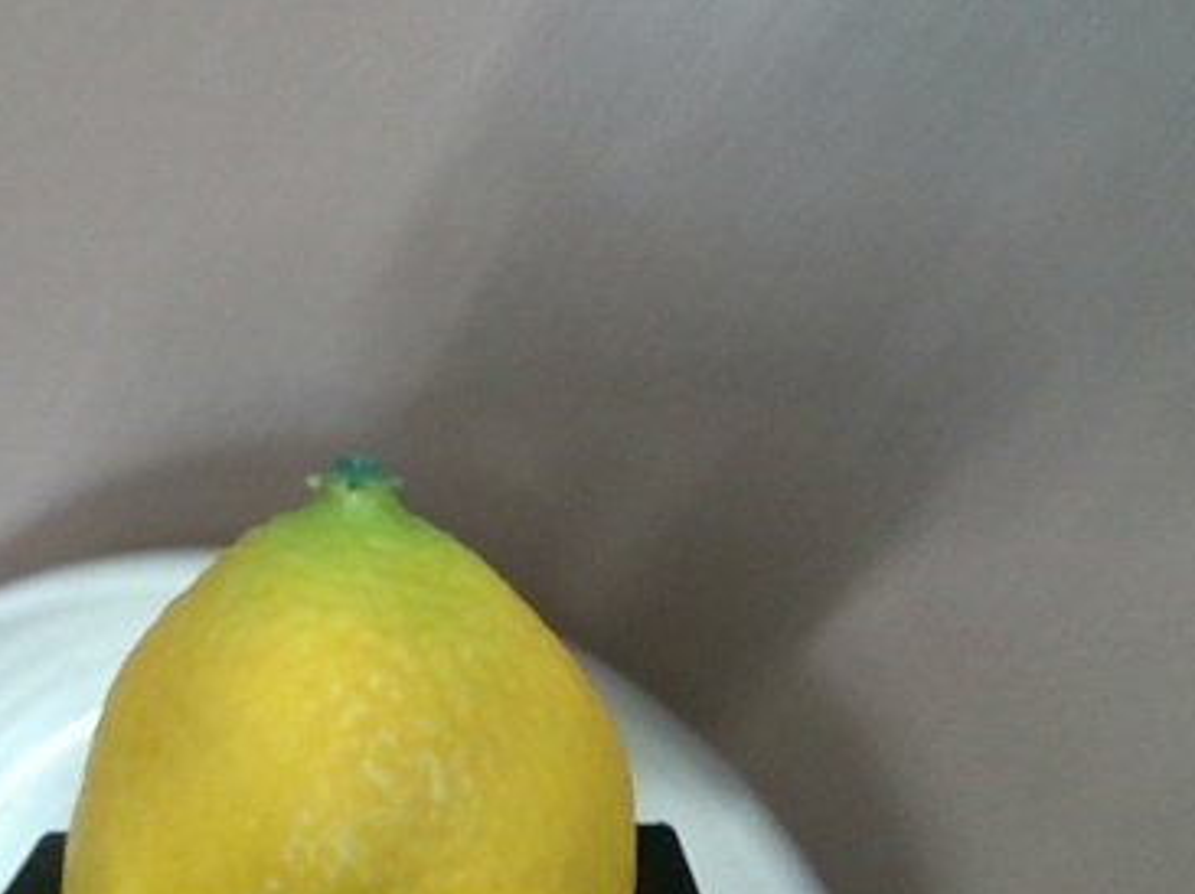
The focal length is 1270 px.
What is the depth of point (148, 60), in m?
0.196
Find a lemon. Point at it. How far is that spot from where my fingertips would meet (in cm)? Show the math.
Where the fingertips would meet: at (359, 872), depth ≈ 16.4 cm
Lemon: at (350, 866), depth ≈ 10.9 cm
Forward = object depth − fingertip depth = 10.9 − 16.4 = -5.5 cm
Right of the fingertips ≈ 0.3 cm
Down from the fingertips ≈ -2.0 cm
Distance = √(forward² + right² + down²) = √((-5.5)² + 0.3² + (-2.0)²) = 5.9 cm
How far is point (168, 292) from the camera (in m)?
0.203
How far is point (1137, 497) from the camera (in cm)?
18.7
